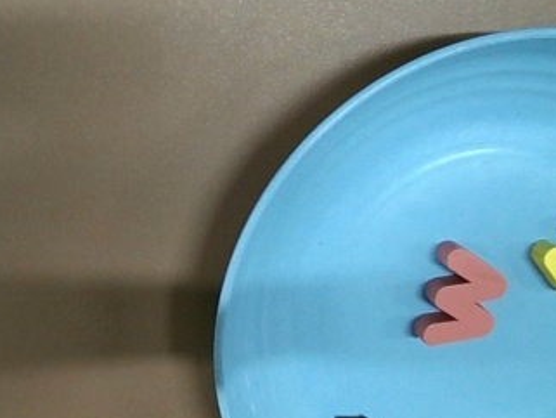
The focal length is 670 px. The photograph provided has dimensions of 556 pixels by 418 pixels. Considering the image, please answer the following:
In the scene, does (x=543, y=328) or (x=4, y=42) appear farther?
(x=543, y=328)

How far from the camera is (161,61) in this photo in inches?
8.10

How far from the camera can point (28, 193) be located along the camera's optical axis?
20.8cm

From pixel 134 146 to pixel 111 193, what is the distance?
0.056ft

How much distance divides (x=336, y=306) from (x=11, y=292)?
4.33 inches

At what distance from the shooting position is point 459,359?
0.822ft

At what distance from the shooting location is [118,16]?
0.655 feet

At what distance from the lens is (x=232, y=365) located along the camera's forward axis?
215mm

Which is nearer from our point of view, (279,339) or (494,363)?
(279,339)

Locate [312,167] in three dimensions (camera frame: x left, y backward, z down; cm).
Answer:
(-1.0, -20.8, -1.3)

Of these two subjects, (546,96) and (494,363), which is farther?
(494,363)

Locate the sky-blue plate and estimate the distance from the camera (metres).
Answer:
(352, 285), 0.234 metres

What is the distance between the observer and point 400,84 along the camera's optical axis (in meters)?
0.201

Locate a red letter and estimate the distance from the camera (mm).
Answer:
(461, 295), 237 mm

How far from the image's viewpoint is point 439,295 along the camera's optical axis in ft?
0.771

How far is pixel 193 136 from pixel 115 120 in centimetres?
2.5

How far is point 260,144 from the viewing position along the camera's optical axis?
0.719ft

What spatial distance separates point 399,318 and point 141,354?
9.0 centimetres

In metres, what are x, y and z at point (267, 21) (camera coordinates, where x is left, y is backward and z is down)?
(0.004, -0.209, -0.059)
